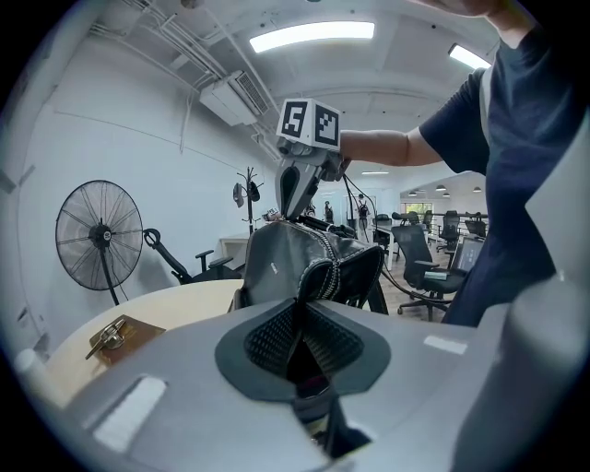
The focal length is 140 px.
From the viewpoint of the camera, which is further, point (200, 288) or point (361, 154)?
point (200, 288)

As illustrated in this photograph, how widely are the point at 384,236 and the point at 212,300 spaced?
3494 millimetres

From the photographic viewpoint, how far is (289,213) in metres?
0.240

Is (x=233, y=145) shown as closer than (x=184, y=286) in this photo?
No

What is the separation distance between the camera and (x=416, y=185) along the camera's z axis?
3730 mm

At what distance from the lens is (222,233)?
2246mm

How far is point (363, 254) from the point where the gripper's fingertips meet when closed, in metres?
0.065

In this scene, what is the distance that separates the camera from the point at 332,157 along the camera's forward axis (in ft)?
0.663

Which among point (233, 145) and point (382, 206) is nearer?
point (233, 145)

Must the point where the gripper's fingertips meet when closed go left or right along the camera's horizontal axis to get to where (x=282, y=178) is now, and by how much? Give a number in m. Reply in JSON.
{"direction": "left", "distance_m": 0.035}

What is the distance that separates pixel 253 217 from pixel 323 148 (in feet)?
10.501

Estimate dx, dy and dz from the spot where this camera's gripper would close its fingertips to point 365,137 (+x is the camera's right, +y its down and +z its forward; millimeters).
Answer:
(135, -252, 130)

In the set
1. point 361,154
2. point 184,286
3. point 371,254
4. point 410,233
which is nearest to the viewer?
point 371,254

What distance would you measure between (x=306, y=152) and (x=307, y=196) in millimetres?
71

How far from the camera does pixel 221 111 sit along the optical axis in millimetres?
1609

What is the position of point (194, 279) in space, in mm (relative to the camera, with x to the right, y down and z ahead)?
(-1120, 521, 1287)

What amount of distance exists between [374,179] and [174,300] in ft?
18.161

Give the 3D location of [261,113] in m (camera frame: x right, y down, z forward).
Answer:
(-0.608, -2.031, 1.910)

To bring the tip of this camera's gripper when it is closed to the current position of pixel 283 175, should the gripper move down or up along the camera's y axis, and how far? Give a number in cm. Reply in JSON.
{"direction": "up", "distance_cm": 15.9}

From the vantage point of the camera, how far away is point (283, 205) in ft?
0.824

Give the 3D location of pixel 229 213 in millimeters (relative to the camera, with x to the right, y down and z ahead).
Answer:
(-1249, -354, 2401)

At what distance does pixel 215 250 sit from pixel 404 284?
3.142 metres

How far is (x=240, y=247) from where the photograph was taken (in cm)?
266.6

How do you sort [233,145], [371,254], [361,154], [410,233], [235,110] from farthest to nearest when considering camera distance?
[233,145] → [235,110] → [410,233] → [361,154] → [371,254]

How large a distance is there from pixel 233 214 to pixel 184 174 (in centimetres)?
116.3

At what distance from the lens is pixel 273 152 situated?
3.201 metres

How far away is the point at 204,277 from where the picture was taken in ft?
4.297
